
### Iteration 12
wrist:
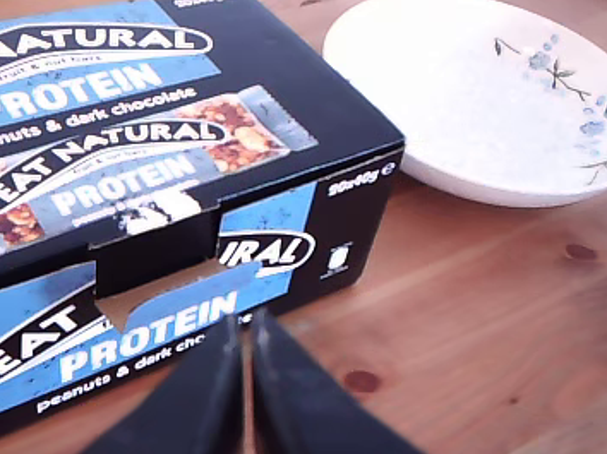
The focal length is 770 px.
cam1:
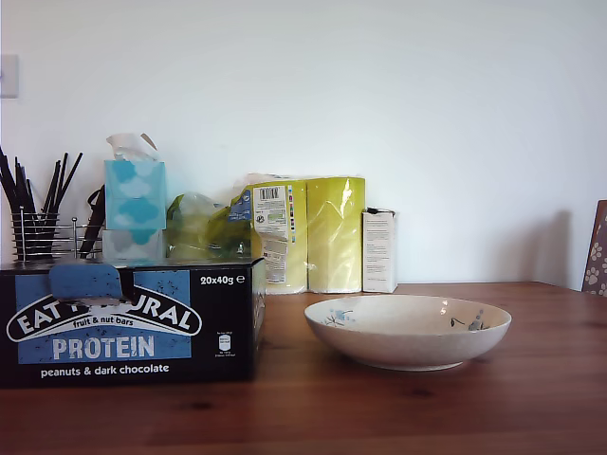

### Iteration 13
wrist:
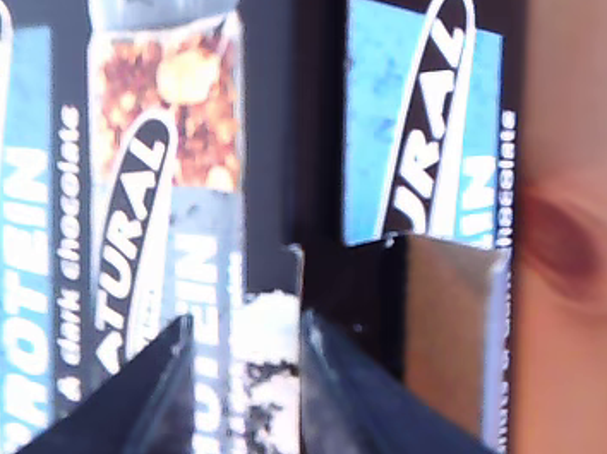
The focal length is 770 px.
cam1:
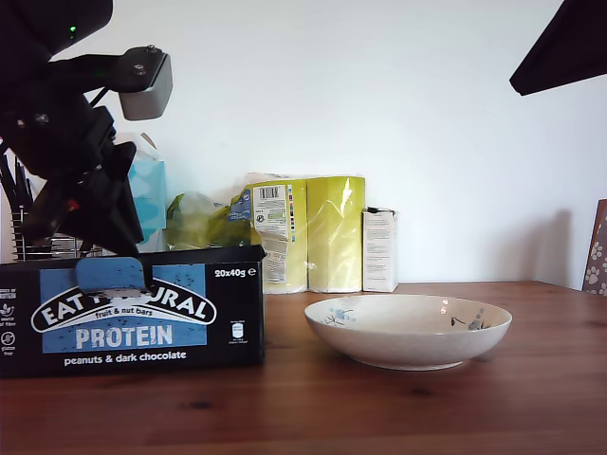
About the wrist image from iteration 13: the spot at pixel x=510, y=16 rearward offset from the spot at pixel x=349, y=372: 8.5 cm.
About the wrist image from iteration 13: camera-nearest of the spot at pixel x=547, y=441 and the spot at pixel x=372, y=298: The spot at pixel x=372, y=298.
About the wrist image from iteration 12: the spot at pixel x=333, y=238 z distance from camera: 33.9 cm.
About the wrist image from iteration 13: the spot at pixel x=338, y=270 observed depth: 13.6 cm.
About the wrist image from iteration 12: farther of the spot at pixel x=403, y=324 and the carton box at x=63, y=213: The spot at pixel x=403, y=324.
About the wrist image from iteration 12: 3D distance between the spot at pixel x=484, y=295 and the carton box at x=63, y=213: 22.5 cm.
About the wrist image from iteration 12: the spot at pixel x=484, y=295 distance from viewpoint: 39.9 cm.
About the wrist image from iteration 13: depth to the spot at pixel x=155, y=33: 14.6 cm.
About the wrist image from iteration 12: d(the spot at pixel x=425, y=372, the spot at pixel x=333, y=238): 7.5 cm.
